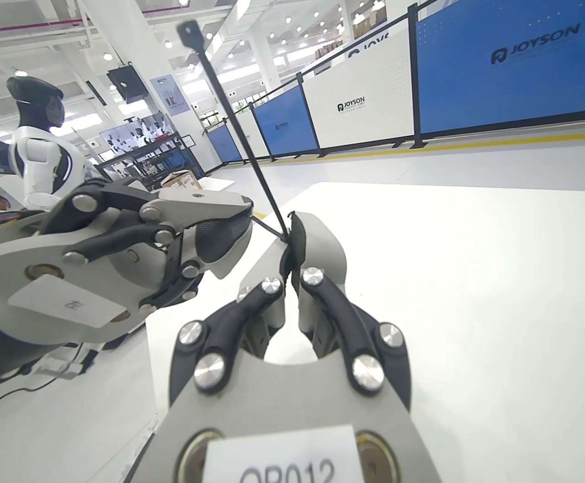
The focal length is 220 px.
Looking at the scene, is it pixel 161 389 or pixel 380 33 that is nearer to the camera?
pixel 161 389

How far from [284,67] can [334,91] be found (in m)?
3.88

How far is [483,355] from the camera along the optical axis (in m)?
0.19

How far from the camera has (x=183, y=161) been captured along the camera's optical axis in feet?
12.91

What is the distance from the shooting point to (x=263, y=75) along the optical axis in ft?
17.21

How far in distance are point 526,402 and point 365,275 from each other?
7.06 inches

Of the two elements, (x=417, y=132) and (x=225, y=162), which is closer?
(x=417, y=132)

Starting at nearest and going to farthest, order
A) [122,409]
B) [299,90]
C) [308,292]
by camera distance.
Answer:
[308,292] → [122,409] → [299,90]

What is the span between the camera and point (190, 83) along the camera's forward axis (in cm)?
493.5

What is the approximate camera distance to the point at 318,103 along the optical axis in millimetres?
2665

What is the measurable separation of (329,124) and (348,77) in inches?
22.64

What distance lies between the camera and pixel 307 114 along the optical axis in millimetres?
2876

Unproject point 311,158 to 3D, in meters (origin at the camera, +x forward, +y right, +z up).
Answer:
(3.096, 0.242, 1.101)

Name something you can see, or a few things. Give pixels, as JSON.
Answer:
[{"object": "black zip tie", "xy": [238, 128]}]

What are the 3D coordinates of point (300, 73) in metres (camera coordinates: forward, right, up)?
(2.624, 0.061, 2.031)

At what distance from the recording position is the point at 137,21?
3258 millimetres

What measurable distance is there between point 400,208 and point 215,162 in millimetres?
5190

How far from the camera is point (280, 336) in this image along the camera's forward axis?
27.5cm
